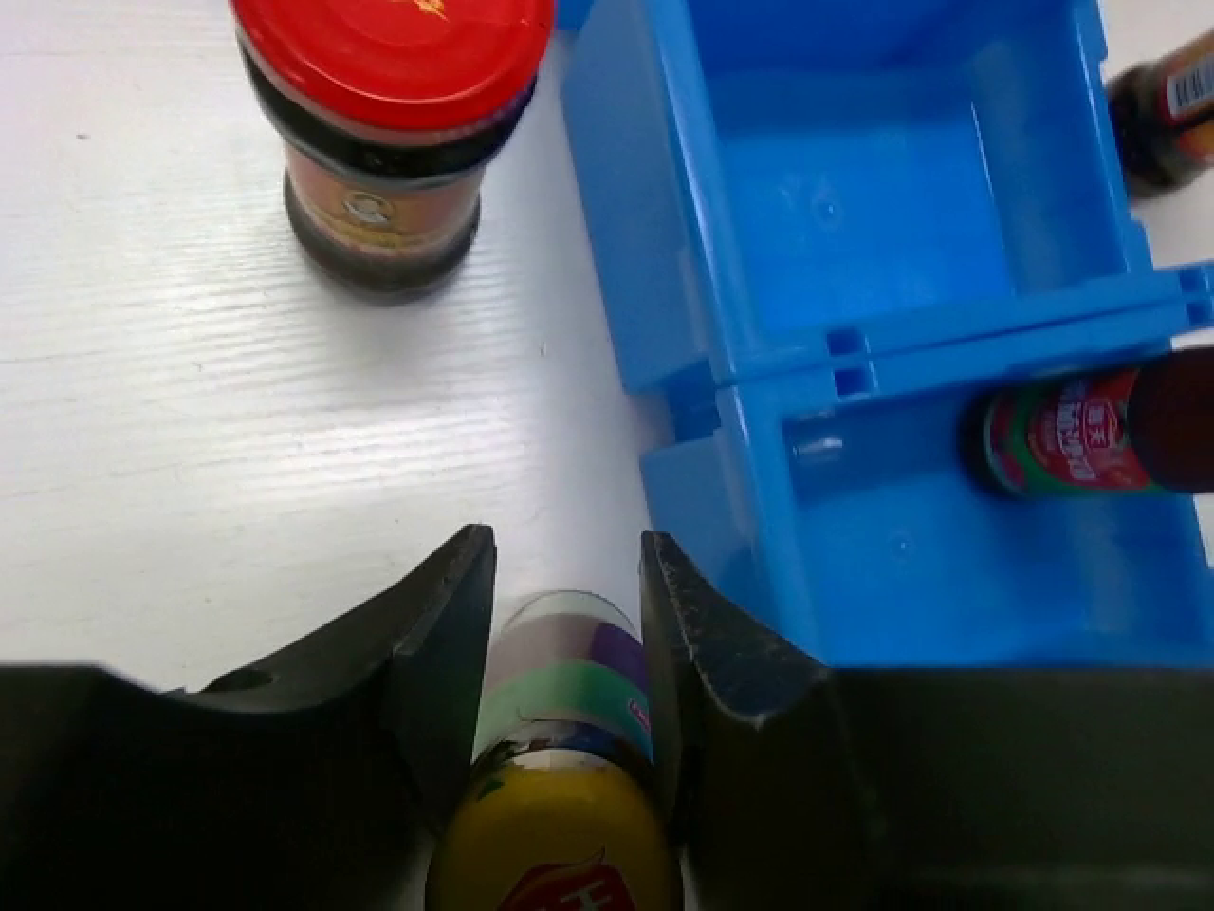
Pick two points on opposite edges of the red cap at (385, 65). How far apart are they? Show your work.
Physical span ≈ 5.5 cm
Opposite edges: (260, 65), (537, 65)
Span in pixels = 537 − 260 = 277 px
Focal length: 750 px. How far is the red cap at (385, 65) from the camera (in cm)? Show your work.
Depth = focal length × physical span / span in pixels = 750 × 5.5 / 277 = 14.9 cm
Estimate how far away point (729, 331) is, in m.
0.190
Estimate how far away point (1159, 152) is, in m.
0.347
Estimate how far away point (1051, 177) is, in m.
0.328
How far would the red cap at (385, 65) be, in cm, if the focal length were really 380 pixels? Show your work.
Depth = focal length × physical span / span in pixels = 380 × 5.5 / 277 = 7.5 cm
